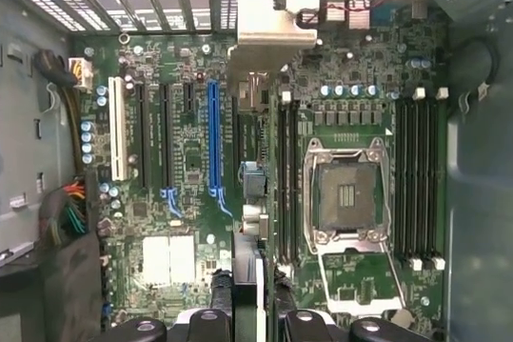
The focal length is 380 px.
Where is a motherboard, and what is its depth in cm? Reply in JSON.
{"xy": [340, 147], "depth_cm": 32.9}
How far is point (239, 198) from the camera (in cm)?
32.9
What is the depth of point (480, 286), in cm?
29.3
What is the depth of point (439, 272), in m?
0.340
